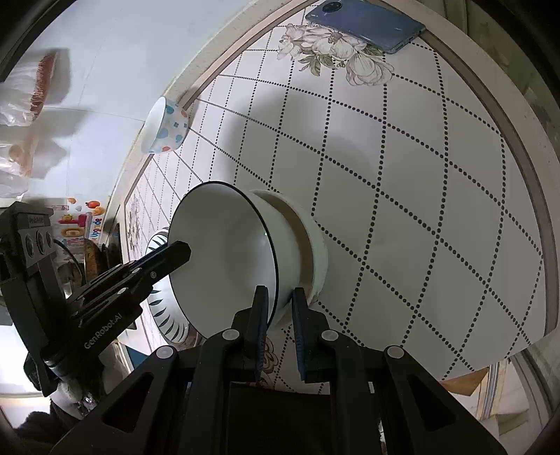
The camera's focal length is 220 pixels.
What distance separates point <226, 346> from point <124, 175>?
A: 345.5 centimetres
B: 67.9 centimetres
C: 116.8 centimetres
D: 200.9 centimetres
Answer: B
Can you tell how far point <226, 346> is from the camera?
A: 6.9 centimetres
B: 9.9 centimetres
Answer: A
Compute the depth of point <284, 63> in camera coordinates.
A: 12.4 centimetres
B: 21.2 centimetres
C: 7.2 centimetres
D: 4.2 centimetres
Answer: B
